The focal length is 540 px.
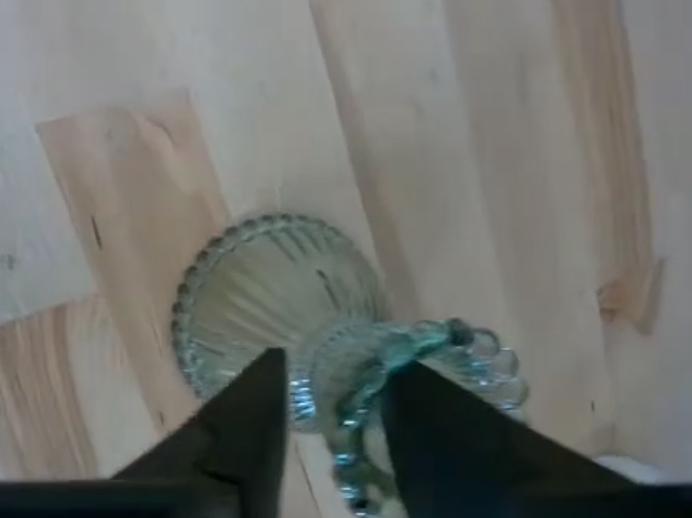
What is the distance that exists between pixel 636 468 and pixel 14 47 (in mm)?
281

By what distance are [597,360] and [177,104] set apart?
195 millimetres

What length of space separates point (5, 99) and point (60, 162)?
0.021 metres

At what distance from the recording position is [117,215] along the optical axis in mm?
148

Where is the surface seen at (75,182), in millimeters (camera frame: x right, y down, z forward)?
(-75, -21, 143)

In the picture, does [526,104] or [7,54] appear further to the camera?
[526,104]

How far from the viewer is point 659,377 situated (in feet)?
0.833

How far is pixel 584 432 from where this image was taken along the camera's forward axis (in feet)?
0.785

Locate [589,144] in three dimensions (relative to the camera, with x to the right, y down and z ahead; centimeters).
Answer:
(9.2, -4.4, 21.8)

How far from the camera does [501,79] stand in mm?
197

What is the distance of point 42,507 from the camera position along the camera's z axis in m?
0.032

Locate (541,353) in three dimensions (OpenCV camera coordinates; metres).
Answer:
(0.077, 0.038, 0.223)

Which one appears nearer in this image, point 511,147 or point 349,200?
point 349,200

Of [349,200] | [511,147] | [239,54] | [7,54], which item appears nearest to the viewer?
[7,54]

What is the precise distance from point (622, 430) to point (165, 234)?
0.215 m

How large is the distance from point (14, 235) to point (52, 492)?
0.129 metres

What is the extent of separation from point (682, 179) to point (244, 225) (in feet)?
0.621

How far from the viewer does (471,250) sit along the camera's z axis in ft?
0.661

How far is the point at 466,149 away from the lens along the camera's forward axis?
0.195 metres

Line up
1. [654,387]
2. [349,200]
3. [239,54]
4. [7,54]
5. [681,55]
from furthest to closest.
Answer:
[654,387]
[681,55]
[349,200]
[239,54]
[7,54]

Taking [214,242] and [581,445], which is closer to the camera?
[214,242]

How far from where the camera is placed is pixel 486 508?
63 millimetres

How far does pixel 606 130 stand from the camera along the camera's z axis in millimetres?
221
